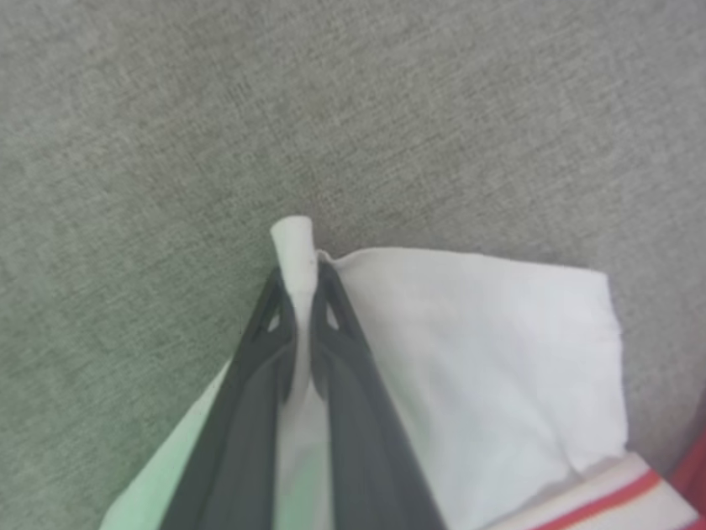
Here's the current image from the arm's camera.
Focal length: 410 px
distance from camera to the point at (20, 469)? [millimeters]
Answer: The point at (20, 469) lies at roughly 91 mm from the camera.
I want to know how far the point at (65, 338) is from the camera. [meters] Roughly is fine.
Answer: The point at (65, 338) sits 0.09 m from the camera.
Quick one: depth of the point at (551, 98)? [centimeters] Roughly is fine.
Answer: The point at (551, 98) lies at roughly 9 cm from the camera.
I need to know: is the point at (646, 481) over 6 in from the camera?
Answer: No
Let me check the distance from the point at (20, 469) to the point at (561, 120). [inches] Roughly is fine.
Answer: The estimated distance from the point at (561, 120) to the point at (20, 469) is 6 in.
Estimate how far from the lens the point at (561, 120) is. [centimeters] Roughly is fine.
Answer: The distance from the camera to the point at (561, 120) is 9 cm.
